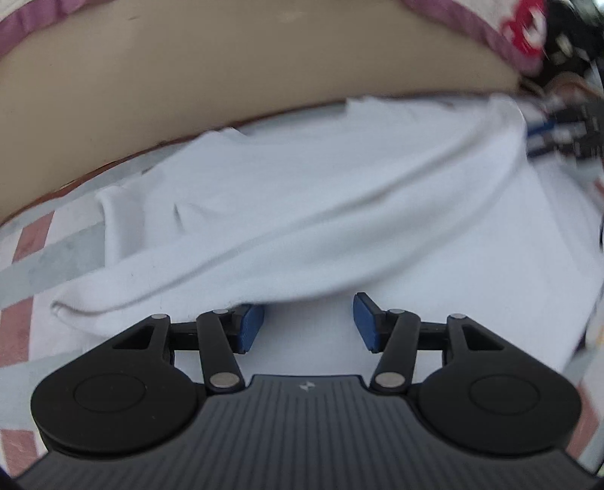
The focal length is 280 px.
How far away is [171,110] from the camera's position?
0.979ft

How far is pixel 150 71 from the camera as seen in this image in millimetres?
251

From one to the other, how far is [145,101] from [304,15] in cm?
22.5

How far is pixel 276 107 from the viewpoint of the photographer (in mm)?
348

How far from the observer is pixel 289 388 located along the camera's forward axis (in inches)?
2.42

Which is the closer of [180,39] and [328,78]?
[180,39]

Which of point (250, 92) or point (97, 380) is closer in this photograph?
point (97, 380)

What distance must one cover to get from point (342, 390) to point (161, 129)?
14.52 inches

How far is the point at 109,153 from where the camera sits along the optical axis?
29.8cm

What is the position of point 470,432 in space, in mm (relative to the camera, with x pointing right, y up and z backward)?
(35, -41, -43)

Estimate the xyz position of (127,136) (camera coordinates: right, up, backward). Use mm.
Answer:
(-235, 141, -295)

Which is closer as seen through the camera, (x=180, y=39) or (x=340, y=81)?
(x=180, y=39)

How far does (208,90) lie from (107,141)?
0.495ft

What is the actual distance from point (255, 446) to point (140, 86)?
1.210 feet

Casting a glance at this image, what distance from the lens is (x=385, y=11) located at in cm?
28.0

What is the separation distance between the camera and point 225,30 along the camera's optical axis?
25.0cm

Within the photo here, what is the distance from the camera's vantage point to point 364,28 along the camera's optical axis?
29.4 cm

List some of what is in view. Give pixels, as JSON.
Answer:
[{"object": "white soft cotton garment", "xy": [321, 211]}]
